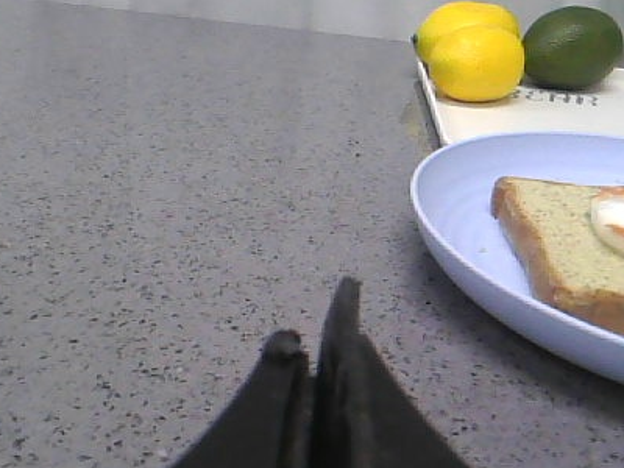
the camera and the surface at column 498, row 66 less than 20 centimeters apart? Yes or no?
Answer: No.
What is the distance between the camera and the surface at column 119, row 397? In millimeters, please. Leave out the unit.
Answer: 237
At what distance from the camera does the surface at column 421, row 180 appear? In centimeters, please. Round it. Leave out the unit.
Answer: 34
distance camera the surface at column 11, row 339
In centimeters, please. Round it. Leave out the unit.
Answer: 26
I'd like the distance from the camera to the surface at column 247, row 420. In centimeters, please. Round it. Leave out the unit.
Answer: 9
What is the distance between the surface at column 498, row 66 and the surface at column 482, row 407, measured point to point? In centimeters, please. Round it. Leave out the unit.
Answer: 35
